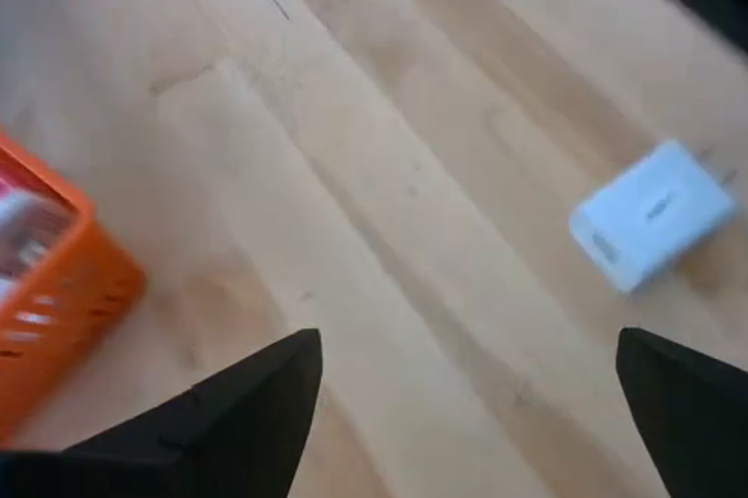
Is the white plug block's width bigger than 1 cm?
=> yes
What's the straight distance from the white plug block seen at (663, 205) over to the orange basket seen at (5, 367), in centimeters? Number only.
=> 22
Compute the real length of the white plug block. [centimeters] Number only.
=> 5
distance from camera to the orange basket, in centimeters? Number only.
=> 15
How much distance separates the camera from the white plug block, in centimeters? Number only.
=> 17
